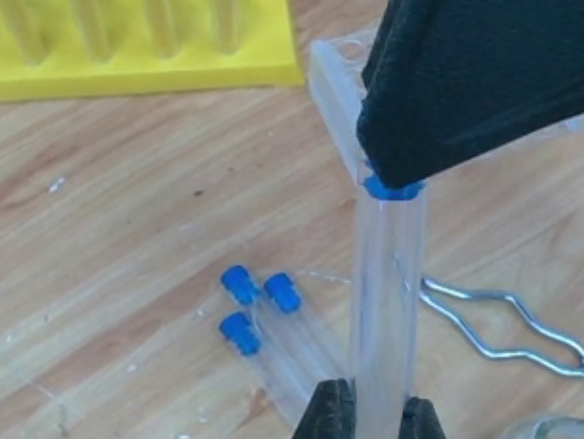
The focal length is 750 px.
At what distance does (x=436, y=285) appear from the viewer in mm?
359

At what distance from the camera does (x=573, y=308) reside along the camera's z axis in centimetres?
35.9

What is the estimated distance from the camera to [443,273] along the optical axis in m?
0.367

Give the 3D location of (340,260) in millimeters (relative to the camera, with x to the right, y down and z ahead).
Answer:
(24, 21, 370)

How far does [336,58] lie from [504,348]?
0.545 feet

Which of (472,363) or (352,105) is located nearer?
(472,363)

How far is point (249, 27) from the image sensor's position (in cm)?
41.8

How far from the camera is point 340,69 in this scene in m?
0.382

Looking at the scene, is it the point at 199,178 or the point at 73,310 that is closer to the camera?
the point at 73,310

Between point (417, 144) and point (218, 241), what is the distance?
26.4 cm

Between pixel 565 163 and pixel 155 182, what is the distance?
0.217m

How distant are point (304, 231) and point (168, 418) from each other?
0.112 meters

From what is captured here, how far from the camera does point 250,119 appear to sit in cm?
40.8

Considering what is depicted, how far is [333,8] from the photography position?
44.6 centimetres

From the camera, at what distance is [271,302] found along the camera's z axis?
0.357 m

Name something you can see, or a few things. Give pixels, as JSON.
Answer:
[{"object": "blue-capped clear tube", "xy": [388, 285]}]

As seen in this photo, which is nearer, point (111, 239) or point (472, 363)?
point (472, 363)

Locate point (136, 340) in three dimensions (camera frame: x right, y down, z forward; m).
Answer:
(-0.071, 0.056, 0.348)
